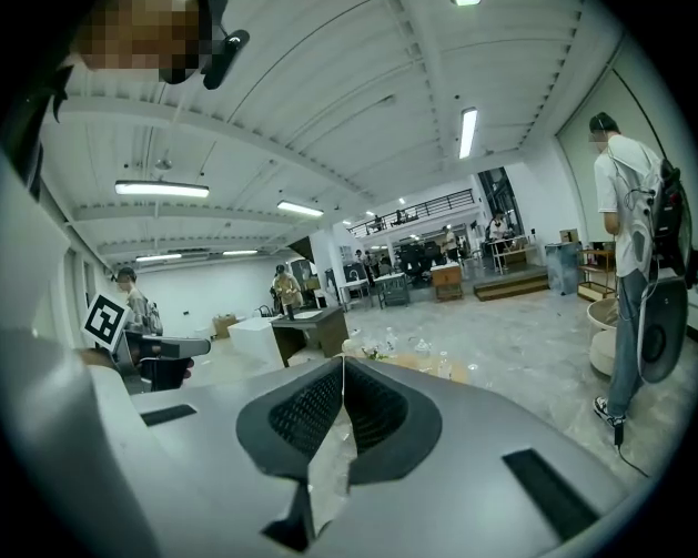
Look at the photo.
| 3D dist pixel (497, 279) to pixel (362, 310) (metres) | 3.27 |
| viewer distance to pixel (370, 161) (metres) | 2.47 |
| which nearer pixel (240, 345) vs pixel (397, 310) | pixel (240, 345) |
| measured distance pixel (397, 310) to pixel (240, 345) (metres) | 3.41 |
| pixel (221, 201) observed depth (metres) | 2.36 |
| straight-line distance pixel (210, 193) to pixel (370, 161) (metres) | 2.68 |
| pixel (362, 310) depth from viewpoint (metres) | 4.40 |
